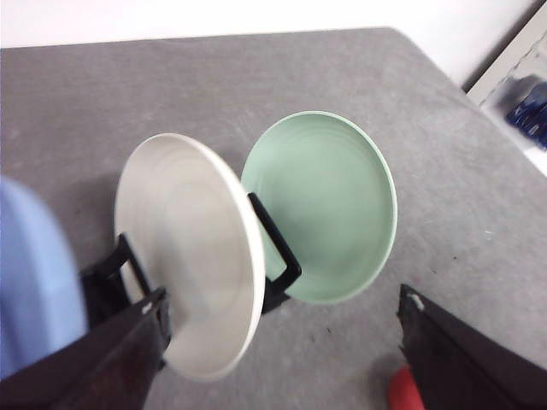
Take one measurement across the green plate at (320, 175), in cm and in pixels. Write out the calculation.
True span: about 19.5 cm
Edges: (291, 116), (361, 289)
Span in pixels = sqrt((361 - 291)^2 + (289 - 116)^2) = 187 px
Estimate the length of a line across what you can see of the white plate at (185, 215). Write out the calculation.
True span: about 19.8 cm
Edges: (151, 137), (239, 359)
Span in pixels = sqrt((239 - 151)^2 + (359 - 137)^2) = 239 px
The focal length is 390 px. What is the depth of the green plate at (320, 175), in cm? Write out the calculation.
Depth = focal length * true span / span in pixels = 390 * 19.5 / 187 = 40.7 cm
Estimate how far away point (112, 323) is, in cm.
9.8
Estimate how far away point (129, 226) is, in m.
0.390
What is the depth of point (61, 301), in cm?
20.8
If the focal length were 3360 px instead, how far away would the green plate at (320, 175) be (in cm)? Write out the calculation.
Depth = focal length * true span / span in pixels = 3360 * 19.5 / 187 = 350.4 cm
